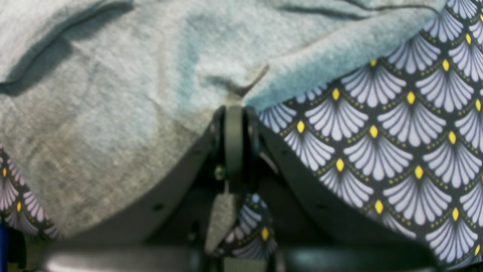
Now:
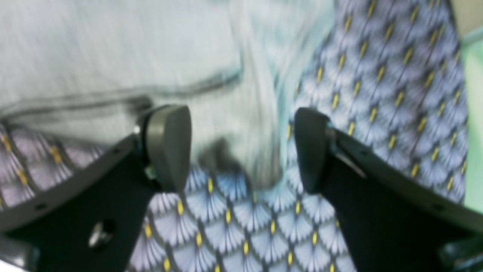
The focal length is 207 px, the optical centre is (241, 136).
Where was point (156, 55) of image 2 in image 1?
out of view
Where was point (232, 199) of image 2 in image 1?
out of view
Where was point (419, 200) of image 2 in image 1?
on the gripper
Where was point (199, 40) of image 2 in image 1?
out of view
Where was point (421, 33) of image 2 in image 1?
out of view
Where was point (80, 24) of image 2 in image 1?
out of view
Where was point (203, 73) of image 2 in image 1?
out of view
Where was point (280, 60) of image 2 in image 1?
out of view
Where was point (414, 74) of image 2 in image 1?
out of view
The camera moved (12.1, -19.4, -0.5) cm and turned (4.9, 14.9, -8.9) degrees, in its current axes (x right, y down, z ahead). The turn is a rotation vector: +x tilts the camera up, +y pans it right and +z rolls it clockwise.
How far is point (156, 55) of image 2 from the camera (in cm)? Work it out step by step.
In image 1: out of view, so can't triangulate
Depth by eye ≈ 17.2 cm
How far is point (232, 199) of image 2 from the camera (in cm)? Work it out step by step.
In image 1: out of view, so can't triangulate
Depth by eye ≈ 16.7 cm
